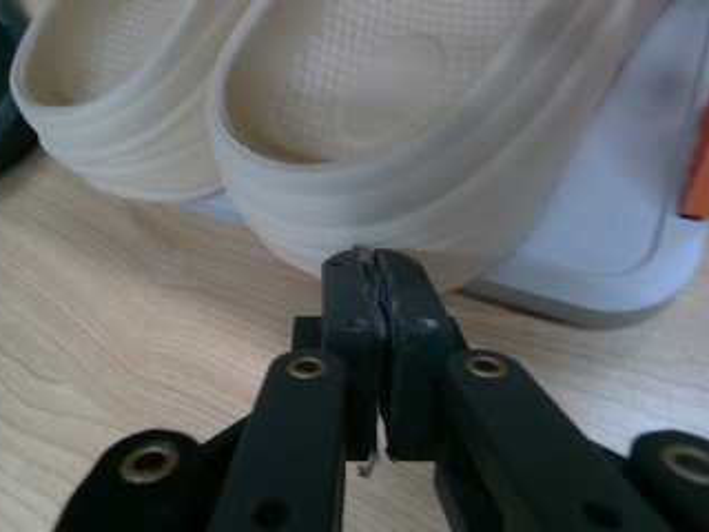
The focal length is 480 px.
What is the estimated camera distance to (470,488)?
0.07 meters

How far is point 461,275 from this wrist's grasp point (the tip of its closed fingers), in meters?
0.03

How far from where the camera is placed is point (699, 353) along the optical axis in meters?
0.12

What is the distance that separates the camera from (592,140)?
0.14 meters

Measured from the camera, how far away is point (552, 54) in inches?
3.95

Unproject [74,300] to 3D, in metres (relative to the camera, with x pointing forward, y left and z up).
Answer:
(0.185, 0.111, -0.014)

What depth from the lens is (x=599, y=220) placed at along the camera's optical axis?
131 millimetres

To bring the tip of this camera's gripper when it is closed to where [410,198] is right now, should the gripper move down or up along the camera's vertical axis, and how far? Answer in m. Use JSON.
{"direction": "up", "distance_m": 0.020}

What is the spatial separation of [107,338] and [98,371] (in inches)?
0.48

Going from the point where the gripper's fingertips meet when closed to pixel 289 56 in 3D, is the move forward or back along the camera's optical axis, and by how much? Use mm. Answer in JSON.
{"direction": "forward", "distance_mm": 21}

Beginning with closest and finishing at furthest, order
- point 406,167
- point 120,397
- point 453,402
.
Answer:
point 453,402 → point 406,167 → point 120,397

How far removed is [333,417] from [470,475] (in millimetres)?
23

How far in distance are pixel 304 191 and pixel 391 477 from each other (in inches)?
3.15

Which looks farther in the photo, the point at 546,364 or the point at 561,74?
the point at 546,364

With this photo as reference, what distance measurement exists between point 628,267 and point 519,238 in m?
0.03

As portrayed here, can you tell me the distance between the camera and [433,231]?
4.18 inches

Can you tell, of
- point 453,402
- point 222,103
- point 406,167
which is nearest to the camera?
point 453,402

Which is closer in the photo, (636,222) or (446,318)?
(446,318)

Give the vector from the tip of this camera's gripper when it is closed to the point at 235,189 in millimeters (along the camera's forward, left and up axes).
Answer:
(1, 31, 25)

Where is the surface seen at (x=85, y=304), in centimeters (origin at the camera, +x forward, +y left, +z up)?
(18.3, 10.5, -1.5)

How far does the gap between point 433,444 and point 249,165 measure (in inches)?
2.61

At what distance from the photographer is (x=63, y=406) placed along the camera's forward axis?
0.544ft

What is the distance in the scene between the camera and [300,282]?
0.16 metres

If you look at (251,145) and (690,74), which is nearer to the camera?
(251,145)

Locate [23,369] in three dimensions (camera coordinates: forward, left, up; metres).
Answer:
(0.178, 0.128, -0.040)

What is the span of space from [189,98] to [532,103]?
9.4 centimetres

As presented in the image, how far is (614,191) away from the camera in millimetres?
133
